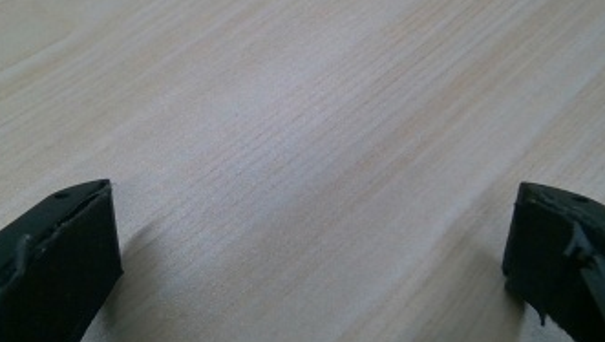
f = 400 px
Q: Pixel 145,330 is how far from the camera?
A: Estimated at 9.5 centimetres.
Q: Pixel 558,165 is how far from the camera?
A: Estimated at 12.0 centimetres.
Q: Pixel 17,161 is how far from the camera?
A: Estimated at 11.2 centimetres.
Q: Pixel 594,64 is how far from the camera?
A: Estimated at 13.8 centimetres.
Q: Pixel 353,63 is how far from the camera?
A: Estimated at 13.5 centimetres.
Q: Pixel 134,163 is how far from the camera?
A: Estimated at 11.4 centimetres.
